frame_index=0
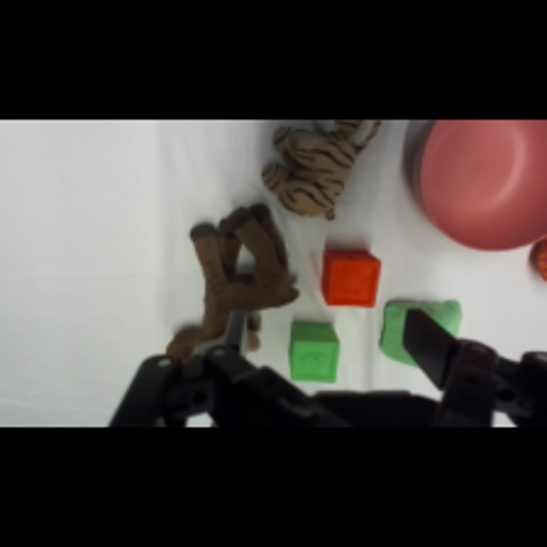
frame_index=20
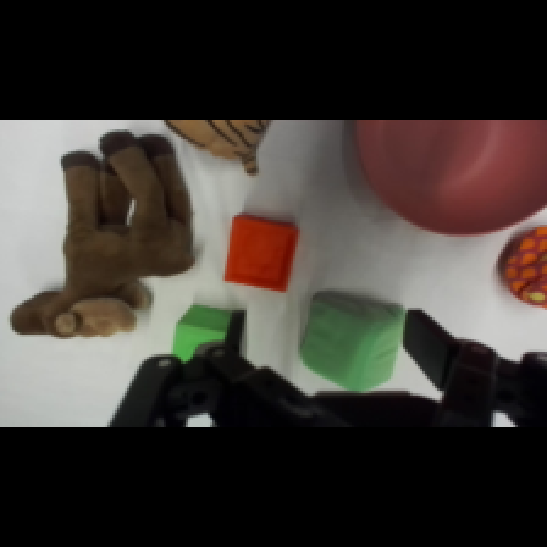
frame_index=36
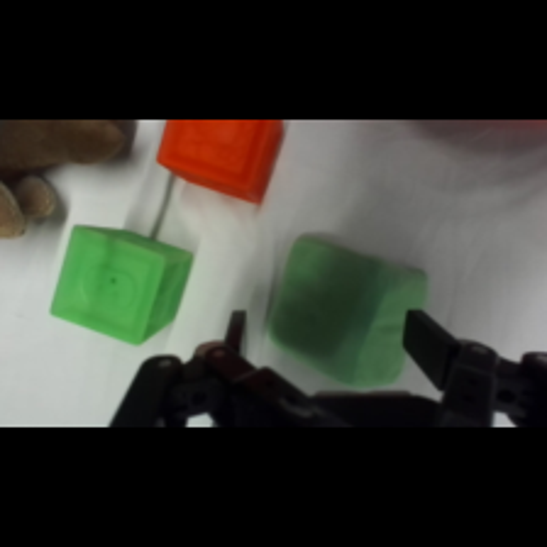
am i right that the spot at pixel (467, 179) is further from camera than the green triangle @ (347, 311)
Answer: Yes.
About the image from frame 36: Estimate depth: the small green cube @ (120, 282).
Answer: 6.8 inches or so.
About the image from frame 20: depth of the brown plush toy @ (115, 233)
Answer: I'd say 10.1 inches.
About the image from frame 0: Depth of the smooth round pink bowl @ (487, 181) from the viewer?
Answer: Maybe 13.6 inches.
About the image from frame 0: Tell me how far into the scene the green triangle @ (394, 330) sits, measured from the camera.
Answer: 15.1 inches.
